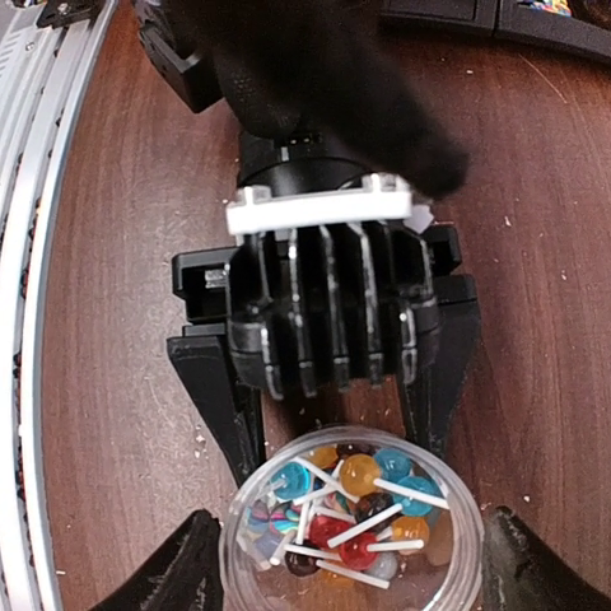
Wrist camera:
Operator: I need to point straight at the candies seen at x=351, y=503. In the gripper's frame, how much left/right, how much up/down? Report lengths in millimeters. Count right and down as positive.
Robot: [1, 32]
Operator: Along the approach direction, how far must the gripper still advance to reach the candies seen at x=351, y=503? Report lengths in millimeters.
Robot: 36
